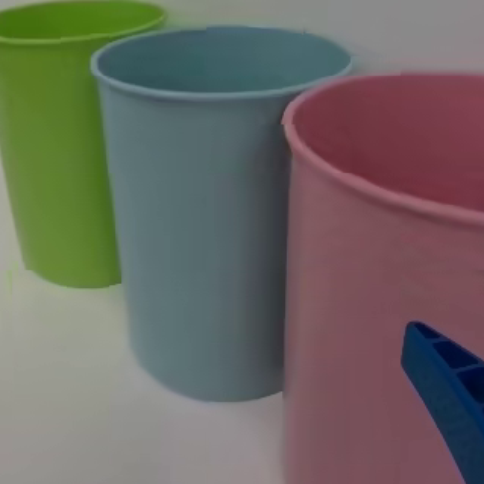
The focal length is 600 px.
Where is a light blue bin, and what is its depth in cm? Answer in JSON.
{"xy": [207, 204], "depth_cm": 33.6}
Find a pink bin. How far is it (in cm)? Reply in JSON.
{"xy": [364, 386], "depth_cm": 25.3}
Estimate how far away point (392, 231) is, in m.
0.210
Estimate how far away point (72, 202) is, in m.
0.488
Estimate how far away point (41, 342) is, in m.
0.467
